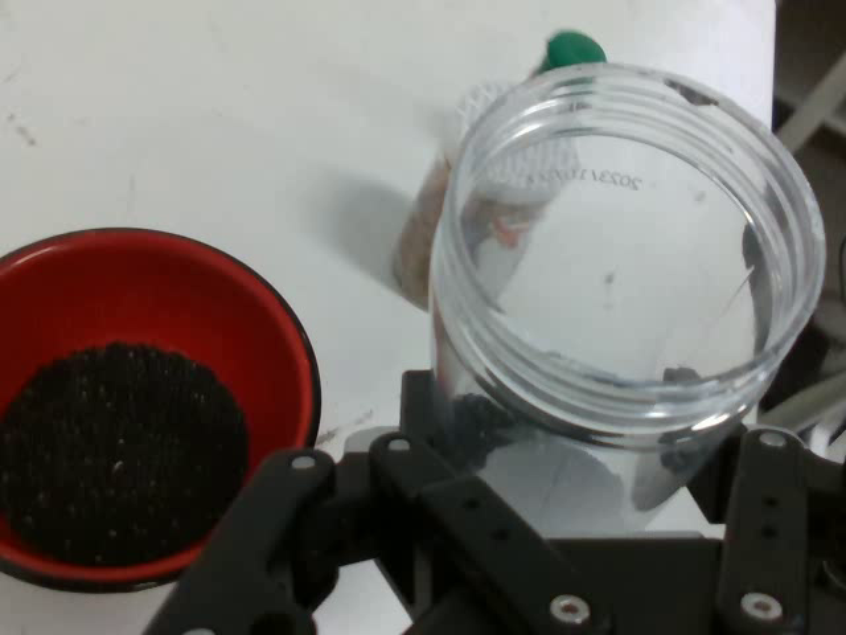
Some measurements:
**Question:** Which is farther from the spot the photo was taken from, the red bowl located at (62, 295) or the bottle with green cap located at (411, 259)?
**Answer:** bottle with green cap

